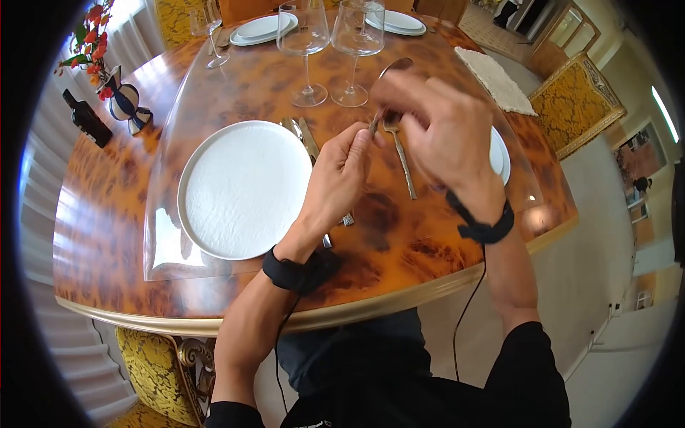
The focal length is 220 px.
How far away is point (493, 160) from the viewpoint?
0.37 metres

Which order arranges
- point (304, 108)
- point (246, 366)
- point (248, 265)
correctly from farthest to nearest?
point (304, 108) → point (248, 265) → point (246, 366)

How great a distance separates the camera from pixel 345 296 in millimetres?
302

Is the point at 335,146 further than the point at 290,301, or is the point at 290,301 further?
the point at 290,301

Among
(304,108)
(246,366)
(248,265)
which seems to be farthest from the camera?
(304,108)

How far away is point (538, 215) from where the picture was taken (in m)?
0.39

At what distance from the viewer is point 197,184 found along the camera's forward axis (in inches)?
11.46

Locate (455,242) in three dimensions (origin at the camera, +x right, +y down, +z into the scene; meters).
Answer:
(0.172, 0.050, 0.345)

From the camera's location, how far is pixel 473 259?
13.34 inches

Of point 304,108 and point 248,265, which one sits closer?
point 248,265

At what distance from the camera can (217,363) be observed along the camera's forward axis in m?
0.21

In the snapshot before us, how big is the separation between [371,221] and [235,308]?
232 mm

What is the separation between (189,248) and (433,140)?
0.36m

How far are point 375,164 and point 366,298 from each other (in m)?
0.22

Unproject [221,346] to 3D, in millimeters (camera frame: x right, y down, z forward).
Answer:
(-178, 177, 210)

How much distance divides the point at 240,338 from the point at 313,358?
0.32 m

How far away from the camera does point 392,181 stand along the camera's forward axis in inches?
14.19

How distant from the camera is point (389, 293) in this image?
1.021 ft

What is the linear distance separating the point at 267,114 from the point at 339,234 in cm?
28.1

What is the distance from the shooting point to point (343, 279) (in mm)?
309

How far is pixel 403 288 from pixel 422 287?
1.25 inches

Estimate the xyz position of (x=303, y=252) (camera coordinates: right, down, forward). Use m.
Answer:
(-0.054, 0.041, 0.219)
